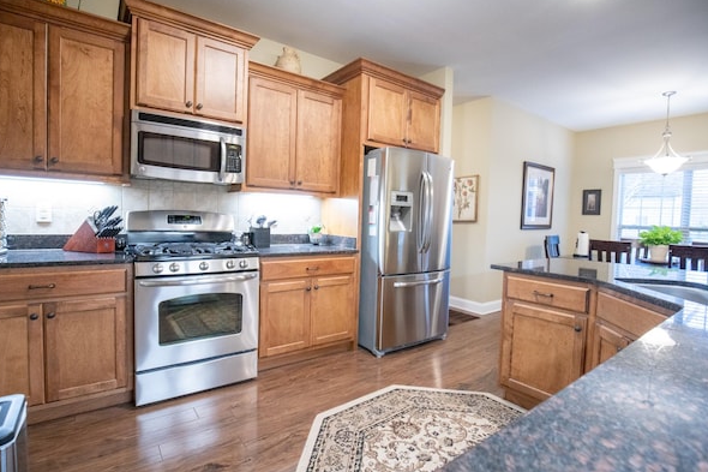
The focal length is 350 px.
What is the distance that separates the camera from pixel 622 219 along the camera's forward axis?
5.62 meters

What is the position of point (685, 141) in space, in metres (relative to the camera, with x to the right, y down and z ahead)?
(4.56, -1.30, 4.95)

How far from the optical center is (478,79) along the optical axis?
3976mm

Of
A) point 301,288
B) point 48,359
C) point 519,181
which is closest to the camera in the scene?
point 48,359

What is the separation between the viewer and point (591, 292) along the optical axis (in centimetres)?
190

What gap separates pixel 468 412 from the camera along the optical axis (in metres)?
2.19

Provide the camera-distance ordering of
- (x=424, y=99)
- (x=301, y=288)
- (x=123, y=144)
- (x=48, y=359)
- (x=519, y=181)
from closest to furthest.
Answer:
(x=48, y=359) < (x=123, y=144) < (x=301, y=288) < (x=424, y=99) < (x=519, y=181)

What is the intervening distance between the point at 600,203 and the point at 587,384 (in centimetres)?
628

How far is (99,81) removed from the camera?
2.21 m

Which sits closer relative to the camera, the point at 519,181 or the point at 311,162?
the point at 311,162

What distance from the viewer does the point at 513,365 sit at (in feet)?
7.39

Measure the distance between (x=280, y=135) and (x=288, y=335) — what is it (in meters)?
1.64

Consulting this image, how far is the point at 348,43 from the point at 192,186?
1.89m

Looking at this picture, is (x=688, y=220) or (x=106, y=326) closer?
(x=106, y=326)

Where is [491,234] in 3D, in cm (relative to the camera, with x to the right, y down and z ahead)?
(176, -1, 459)

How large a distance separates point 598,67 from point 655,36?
2.07 ft

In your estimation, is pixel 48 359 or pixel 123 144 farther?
pixel 123 144

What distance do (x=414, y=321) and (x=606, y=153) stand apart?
4736mm

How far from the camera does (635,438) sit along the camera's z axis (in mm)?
480

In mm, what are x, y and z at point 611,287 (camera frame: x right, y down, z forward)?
(1247, 250, 1746)

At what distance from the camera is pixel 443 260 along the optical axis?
3.38 m

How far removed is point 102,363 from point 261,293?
1.02 m

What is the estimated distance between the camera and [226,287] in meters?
2.40
